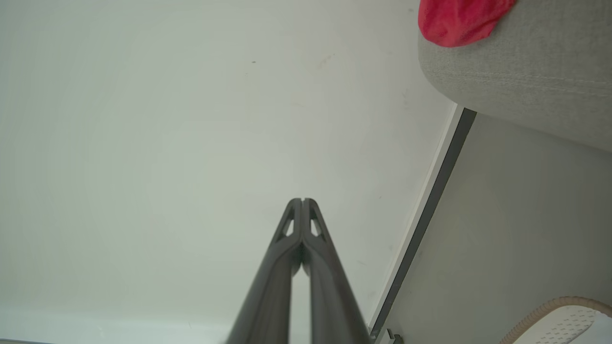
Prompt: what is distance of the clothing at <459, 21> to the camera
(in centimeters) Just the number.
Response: 18.9

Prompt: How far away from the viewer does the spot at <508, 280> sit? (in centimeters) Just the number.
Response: 50.3

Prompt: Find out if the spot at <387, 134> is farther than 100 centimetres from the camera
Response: no

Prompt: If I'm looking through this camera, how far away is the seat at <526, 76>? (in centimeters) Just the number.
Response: 17.9

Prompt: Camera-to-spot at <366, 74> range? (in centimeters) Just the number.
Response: 56.0

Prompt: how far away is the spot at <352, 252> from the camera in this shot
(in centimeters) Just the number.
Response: 82.8

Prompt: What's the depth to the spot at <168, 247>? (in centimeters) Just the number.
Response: 78.6

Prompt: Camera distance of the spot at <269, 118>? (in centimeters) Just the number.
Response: 59.9

